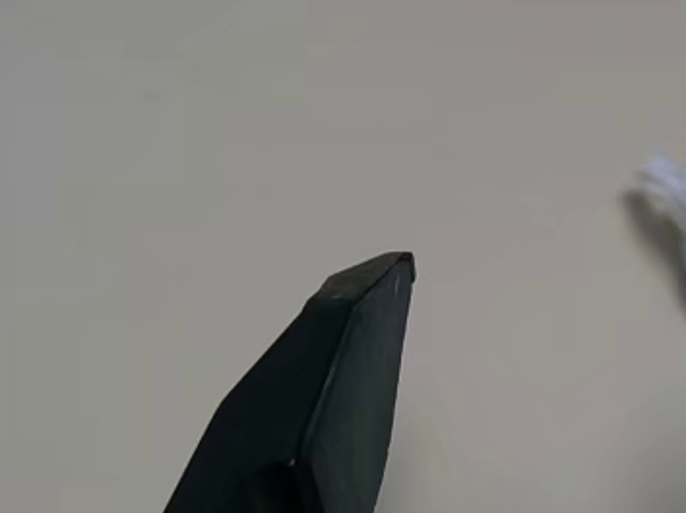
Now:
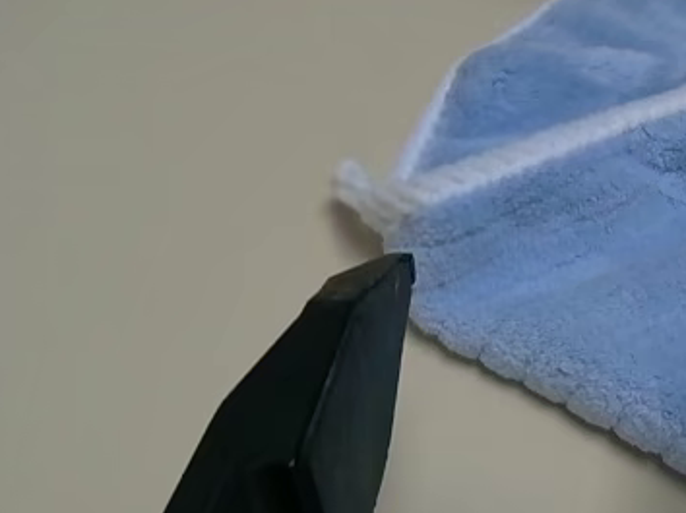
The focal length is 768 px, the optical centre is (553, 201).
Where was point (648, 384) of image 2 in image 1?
out of view
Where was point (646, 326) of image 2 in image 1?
out of view
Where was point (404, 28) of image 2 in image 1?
out of view
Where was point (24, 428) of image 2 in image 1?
hidden
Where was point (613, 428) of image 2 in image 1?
out of view
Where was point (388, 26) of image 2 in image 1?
out of view
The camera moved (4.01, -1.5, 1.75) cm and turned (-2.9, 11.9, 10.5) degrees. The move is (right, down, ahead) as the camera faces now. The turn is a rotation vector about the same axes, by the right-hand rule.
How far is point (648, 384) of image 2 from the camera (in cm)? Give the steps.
In image 1: out of view, so can't triangulate
Depth ≈ 18.2 cm
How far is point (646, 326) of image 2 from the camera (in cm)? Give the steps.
In image 1: out of view, so can't triangulate
Depth ≈ 19.2 cm
